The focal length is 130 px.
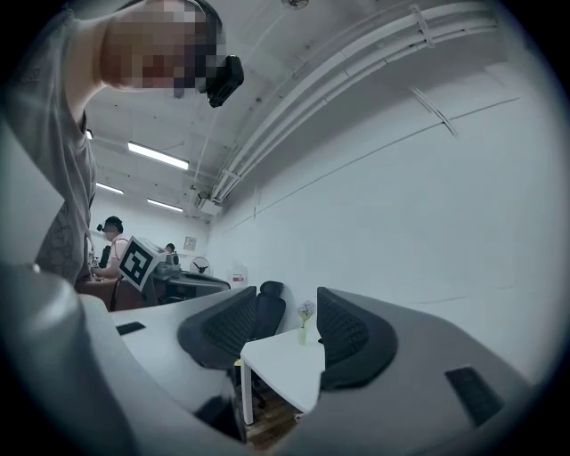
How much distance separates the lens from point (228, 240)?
288.0 cm

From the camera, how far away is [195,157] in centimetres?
247.9

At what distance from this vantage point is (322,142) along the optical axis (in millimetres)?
1349

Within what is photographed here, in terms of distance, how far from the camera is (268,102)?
5.255ft

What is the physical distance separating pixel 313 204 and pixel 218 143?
7.600 feet

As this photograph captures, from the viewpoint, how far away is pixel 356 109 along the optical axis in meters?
1.069

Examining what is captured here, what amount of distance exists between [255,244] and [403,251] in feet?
5.619

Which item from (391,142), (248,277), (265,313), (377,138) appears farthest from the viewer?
(248,277)

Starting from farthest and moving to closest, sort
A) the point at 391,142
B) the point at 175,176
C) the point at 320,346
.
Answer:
1. the point at 175,176
2. the point at 391,142
3. the point at 320,346

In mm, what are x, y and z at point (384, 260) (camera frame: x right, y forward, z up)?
(589, 691, -209)

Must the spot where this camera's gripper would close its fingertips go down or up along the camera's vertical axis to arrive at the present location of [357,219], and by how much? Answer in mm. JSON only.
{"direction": "up", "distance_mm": 97}

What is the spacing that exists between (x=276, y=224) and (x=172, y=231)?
491.3 centimetres

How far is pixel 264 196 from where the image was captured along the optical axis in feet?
6.726

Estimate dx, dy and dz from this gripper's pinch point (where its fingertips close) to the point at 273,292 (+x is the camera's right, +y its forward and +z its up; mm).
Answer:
(-111, 1110, -592)

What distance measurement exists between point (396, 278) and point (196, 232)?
5.965 metres

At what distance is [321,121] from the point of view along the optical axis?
1459 mm

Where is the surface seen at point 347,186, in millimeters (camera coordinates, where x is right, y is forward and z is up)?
(496, 1008, 316)

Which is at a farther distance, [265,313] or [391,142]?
[265,313]

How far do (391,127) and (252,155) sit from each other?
1572 mm

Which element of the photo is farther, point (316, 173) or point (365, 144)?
point (316, 173)

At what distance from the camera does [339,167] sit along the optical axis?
1.108m

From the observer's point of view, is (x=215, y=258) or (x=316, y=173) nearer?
(x=316, y=173)

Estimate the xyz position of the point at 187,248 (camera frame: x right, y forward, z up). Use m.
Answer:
(-3.799, 4.481, -0.862)

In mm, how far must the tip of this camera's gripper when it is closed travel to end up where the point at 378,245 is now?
867

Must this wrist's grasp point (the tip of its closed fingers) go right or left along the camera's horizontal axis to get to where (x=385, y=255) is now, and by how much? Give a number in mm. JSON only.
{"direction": "right", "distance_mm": 603}

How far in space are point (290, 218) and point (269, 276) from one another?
0.705 m

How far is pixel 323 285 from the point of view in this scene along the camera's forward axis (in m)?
0.961
